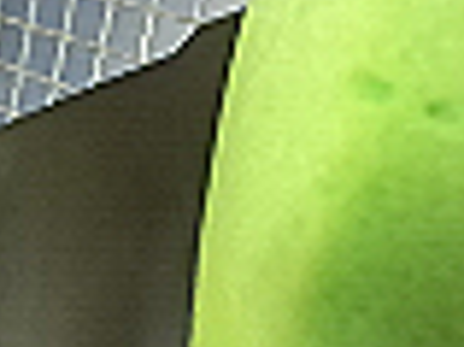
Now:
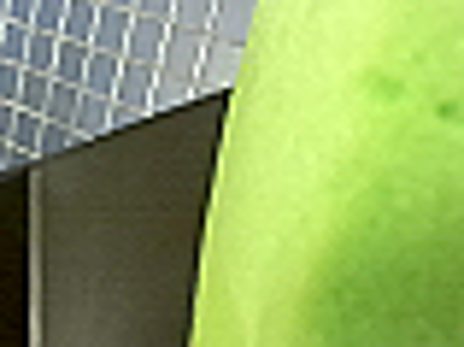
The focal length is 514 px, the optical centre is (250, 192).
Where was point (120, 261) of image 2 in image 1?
[63, 245]
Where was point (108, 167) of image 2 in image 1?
[48, 144]
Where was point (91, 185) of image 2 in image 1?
[29, 163]
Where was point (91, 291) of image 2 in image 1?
[31, 277]
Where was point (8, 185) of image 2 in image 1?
out of view
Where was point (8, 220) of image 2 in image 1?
out of view
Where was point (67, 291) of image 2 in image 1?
[6, 279]
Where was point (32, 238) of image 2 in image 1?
out of view
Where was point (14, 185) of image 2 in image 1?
out of view
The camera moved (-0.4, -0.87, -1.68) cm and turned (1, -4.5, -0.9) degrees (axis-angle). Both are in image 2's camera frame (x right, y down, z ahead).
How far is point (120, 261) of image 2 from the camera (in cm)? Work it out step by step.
Same point in image 1: (63, 245)
Lens distortion: small
Corrected for the turn = (63, 245) rotated by (-1, 4.5, 0.9) degrees = (106, 250)
Disparity in x = 106 - 120 = -14 px
Pixels from centre = 106 - 250 = -144 px
Depth = (focal length * move right - pixels from centre * move ahead) / disparity = (514 * (-0.4) - (-144) * (-1.68)) / (-14) = (-205.6 - 241.92) / (-14) = -447.52 / (-14) = 32.0 cm
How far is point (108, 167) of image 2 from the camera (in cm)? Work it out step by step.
Same point in image 1: (48, 144)
Lens distortion: small
Corrected for the turn = (48, 144) rotated by (-1, 4.5, 0.9) degrees = (94, 151)
Disparity in y = 151 - 167 = -16 px
Pixels from centre = 151 - 192 = -41 px
Depth = (focal length * move down - pixels from centre * move ahead) / disparity = (514 * (-0.87) - (-41) * (-1.68)) / (-16) = (-447.18 - 68.88) / (-16) = -516.06 / (-16) = 32.3 cm
